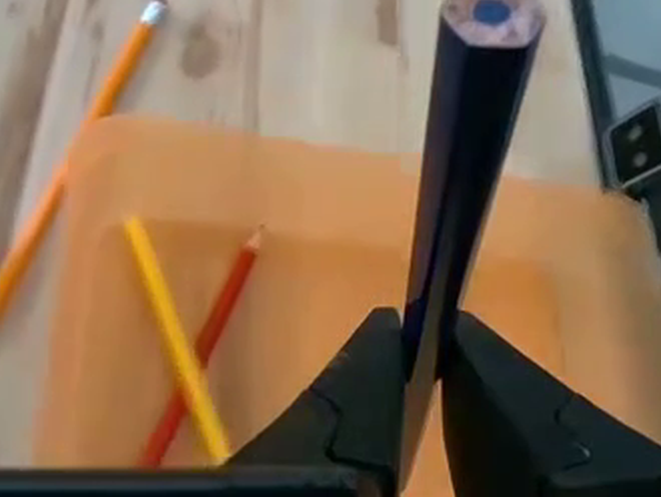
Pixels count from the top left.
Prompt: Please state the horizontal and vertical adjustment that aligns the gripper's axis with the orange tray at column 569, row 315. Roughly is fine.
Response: Right: 4 in, down: 4 in.

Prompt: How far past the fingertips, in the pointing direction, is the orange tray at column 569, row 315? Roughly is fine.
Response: 9 in.

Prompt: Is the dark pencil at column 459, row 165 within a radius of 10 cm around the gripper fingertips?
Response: Yes.

